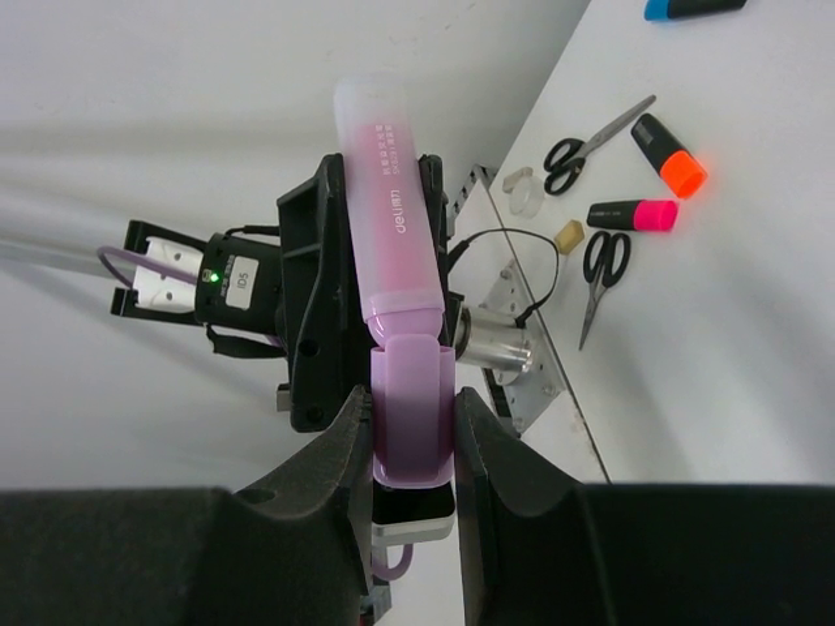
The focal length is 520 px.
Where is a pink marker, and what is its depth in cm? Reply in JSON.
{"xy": [412, 368], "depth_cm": 13.4}
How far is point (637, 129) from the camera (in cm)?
46.2
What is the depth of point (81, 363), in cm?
103.0
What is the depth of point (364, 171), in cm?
15.3
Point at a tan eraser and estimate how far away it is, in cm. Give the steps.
Pixel: (569, 238)
Edge pixels: (558, 248), (581, 225)
Size in the image = √((581 − 558)² + (248 − 225)²) = 33 px
Physical size ≈ 3.3 cm
Distance from the camera = focal length × physical size ÷ size in the image = 520 × 3.3 ÷ 33 = 52.0 cm
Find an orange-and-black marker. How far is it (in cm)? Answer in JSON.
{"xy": [680, 170], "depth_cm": 40.4}
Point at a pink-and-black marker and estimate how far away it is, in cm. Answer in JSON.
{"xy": [624, 214], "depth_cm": 45.3}
